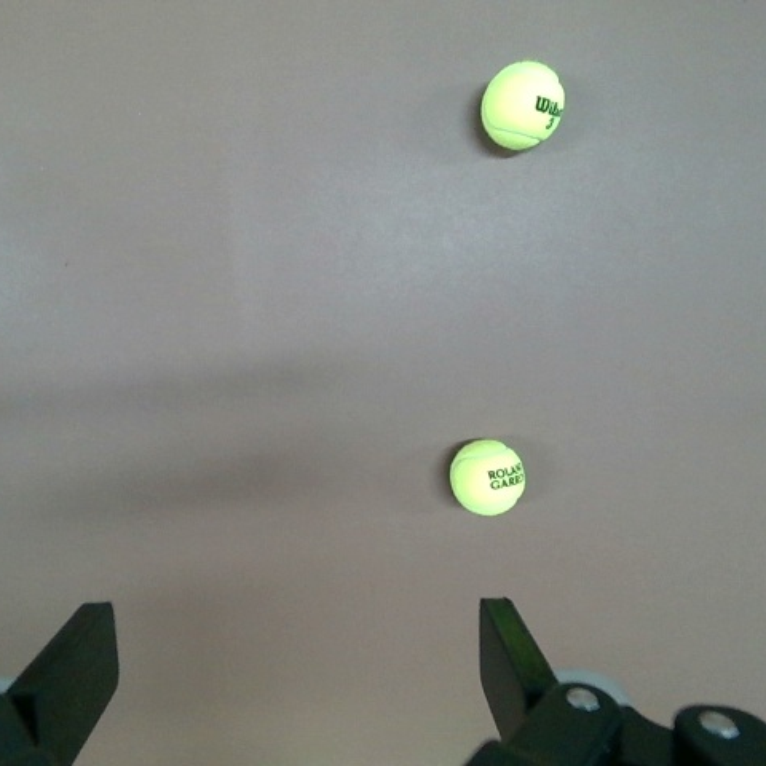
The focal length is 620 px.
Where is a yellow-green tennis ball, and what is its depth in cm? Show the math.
Position in the image: (524, 96)
Endpoints: (504, 69), (540, 141)
Apparent span = √((540 - 504)² + (141 - 69)²) = 80 px
Real span ≈ 6.3 cm
Depth = focal length · real span / apparent span = 620 · 6.3 / 80 = 48.8 cm
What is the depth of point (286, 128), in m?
0.552
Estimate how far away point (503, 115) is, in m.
0.498
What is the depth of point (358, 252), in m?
0.569
